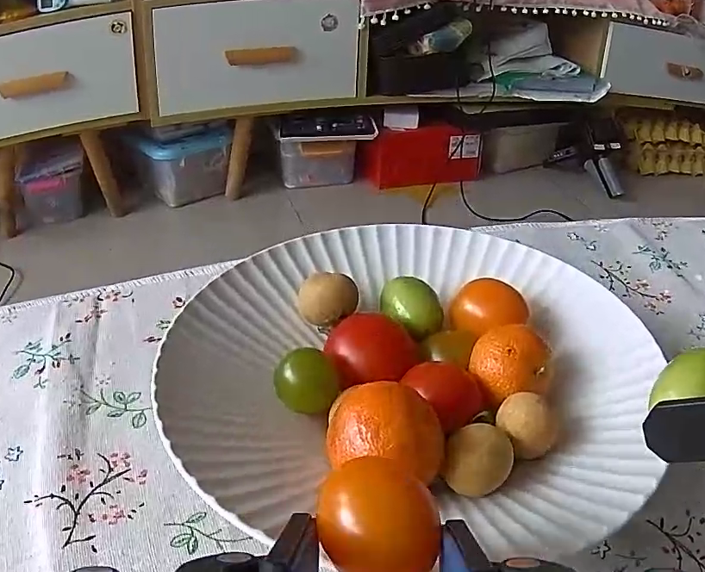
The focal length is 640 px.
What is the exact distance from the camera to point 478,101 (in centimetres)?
119.6

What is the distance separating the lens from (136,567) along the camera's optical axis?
205 mm

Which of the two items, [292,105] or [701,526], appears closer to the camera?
[701,526]

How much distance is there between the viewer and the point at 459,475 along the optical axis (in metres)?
0.209

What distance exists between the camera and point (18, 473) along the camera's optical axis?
0.241 meters

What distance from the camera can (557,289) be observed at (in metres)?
0.297

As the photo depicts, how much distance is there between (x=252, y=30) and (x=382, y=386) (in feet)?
3.110

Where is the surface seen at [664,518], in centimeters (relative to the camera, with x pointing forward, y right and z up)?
(22.9, 12.8, -9.2)

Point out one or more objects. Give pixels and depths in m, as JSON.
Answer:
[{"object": "orange tomato", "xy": [377, 523], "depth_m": 0.139}, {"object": "white ribbed plate", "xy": [224, 398], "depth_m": 0.244}]

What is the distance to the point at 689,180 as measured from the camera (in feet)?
4.770

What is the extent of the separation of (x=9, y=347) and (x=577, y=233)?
365 mm

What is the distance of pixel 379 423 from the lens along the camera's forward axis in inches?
7.84

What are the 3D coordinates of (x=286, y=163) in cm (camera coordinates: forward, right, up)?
(121.6, -12.6, 23.7)

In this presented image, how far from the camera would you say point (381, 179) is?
124.0 centimetres

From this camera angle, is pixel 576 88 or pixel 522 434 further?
pixel 576 88

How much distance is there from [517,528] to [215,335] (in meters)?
0.148

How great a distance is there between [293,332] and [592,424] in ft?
0.448

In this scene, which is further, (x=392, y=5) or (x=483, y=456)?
(x=392, y=5)
